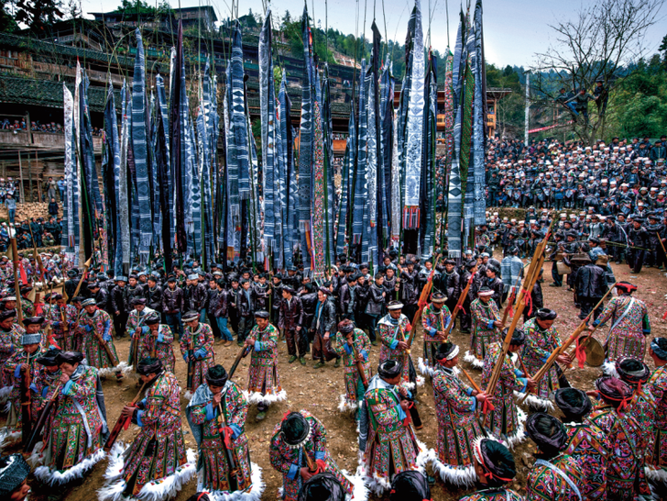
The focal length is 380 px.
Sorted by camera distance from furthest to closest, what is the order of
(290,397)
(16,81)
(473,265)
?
(16,81)
(473,265)
(290,397)

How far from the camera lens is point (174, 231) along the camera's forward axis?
8.31 meters

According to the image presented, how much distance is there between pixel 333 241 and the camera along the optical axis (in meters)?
9.68

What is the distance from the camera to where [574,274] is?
1260cm

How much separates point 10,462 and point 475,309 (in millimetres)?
7076

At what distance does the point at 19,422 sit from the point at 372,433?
5610 millimetres

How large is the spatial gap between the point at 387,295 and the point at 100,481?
6769mm

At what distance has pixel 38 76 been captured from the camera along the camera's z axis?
2701 centimetres

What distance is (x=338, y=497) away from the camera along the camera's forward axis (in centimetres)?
293

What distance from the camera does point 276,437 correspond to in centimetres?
376

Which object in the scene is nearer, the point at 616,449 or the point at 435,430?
the point at 616,449

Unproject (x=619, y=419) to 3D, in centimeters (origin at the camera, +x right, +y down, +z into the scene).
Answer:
(273, 162, 380)

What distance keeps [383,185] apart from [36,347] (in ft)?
22.4

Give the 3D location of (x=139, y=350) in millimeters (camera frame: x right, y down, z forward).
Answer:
(-3822, 1957, 7414)

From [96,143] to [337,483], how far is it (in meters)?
29.3

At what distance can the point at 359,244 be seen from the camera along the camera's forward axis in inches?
338

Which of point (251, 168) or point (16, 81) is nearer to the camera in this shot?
point (251, 168)

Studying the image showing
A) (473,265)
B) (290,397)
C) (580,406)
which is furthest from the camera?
(473,265)

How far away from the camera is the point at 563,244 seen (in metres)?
14.4

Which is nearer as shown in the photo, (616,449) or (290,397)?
(616,449)

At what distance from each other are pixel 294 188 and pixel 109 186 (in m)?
4.56

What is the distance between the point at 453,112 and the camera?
718 centimetres

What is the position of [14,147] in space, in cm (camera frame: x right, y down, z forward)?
(-1979, -639, 2292)
